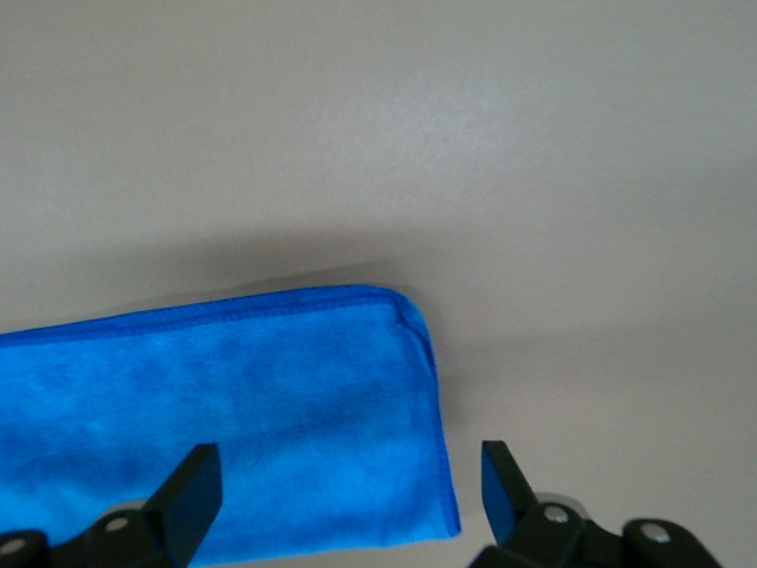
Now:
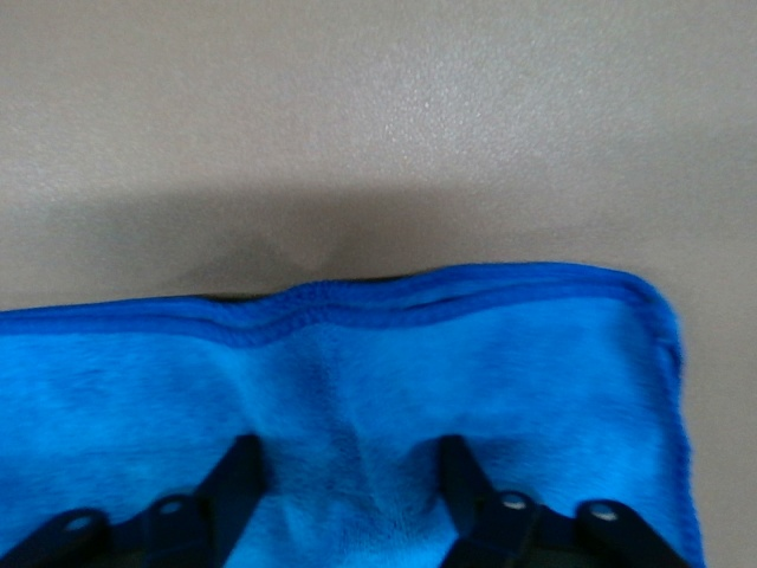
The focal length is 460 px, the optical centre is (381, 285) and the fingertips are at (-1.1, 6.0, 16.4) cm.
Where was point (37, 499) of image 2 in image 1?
[30, 448]
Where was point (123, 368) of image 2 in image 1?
[81, 362]
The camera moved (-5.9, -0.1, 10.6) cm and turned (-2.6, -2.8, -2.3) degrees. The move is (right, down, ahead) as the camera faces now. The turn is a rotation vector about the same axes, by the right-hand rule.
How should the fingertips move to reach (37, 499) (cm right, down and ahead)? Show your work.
In image 1: (30, 448)
Lens distortion: small
With the camera's turn undone = (30, 448) rotated by (2.6, 2.8, 2.3) degrees = (63, 407)
Disparity in y = 407 - 499 = -92 px
Pixels from centre = 407 - 285 = 122 px
Depth = (focal length * move down - pixels from centre * move ahead) / disparity = (460 * (-0.1) - 122 * 10.6) / (-92) = (-46 - 1293.2) / (-92) = -1339.2 / (-92) = 14.6 cm
Right of the camera: about -11.1 cm
Down from the camera: about 6.9 cm
Offset = (right, down, depth) - fingertips = (-11.1, 6.9, 14.6) - (-1.1, 6.0, 16.4) = (-10.0, 0.9, -1.8) cm
Would the fingertips close on that exact spot? no
